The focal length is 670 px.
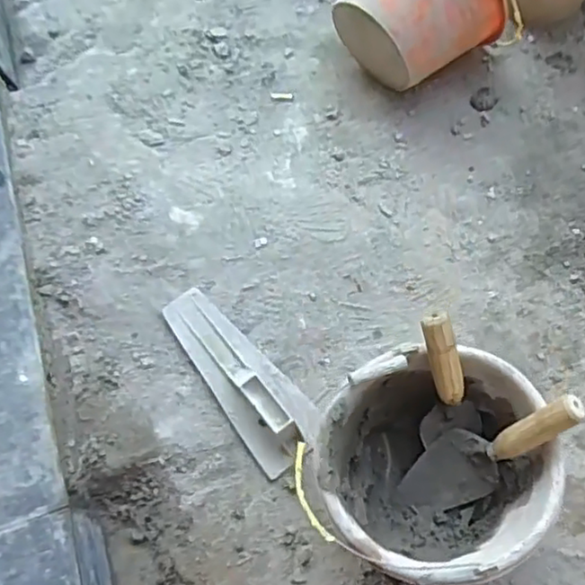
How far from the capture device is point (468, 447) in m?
0.867

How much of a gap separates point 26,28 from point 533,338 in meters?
1.155

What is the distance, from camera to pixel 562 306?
40.88 inches

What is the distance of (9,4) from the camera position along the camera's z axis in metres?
1.415

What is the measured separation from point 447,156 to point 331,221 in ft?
0.851

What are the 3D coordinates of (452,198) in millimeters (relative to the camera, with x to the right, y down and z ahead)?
(277, -163, 1128)

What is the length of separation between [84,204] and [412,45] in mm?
602

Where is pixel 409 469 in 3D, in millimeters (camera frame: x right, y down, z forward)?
(162, 242, 914)

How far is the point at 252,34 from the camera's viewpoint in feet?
4.301

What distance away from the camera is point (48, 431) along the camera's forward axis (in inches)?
37.88

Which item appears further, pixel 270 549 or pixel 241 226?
pixel 241 226

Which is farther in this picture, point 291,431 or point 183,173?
point 183,173

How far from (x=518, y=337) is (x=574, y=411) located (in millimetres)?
306

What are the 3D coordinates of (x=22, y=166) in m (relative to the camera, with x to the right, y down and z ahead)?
(-0.450, -0.213, 1.158)

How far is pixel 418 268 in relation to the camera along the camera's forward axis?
1.070 metres

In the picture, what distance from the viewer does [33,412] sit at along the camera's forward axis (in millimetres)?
968

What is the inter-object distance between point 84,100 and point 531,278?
2.784 feet

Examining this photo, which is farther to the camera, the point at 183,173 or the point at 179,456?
the point at 183,173

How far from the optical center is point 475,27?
1.120 metres

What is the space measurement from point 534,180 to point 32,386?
0.866 metres

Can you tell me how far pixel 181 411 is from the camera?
1.002m
